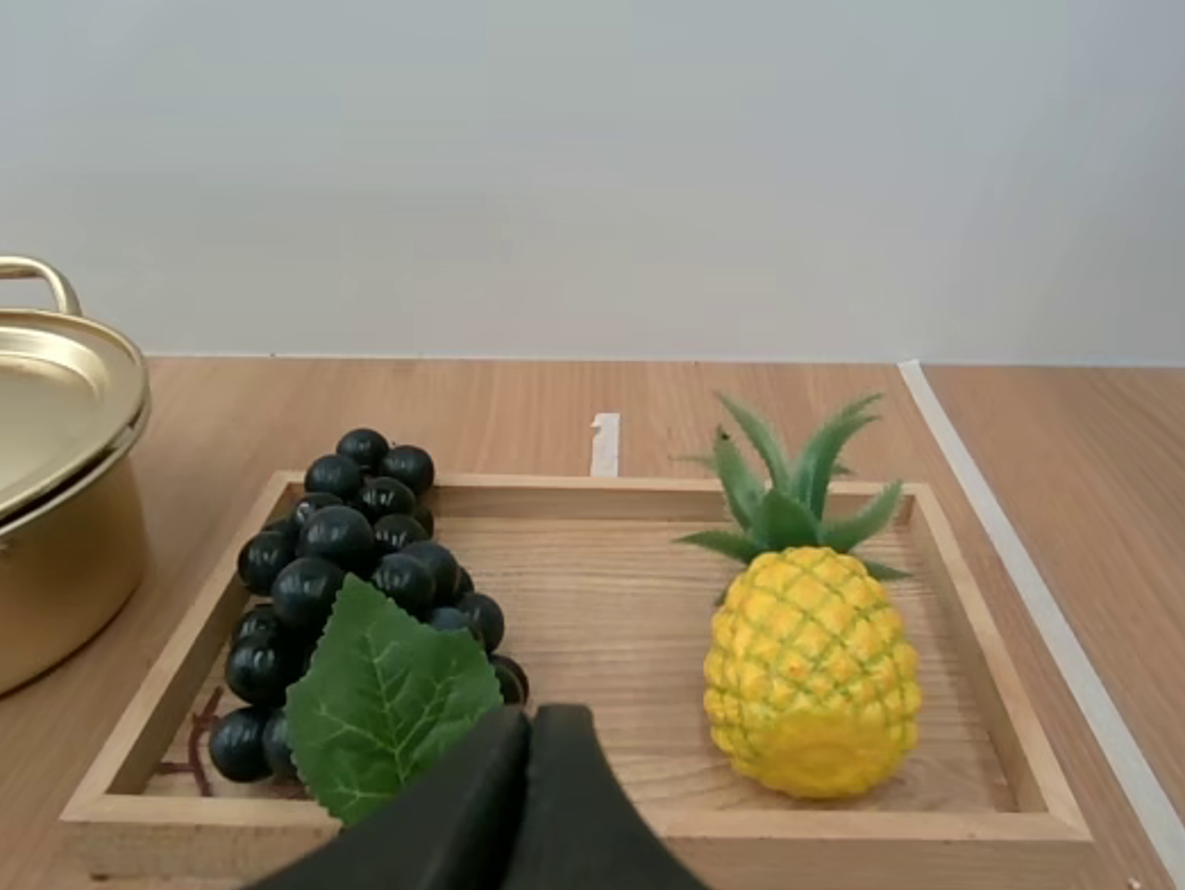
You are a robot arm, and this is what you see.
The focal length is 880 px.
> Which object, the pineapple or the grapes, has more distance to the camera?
The grapes.
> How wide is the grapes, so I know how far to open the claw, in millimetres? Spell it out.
Twenty millimetres.
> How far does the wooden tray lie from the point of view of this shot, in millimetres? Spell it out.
Two hundred twenty-four millimetres.
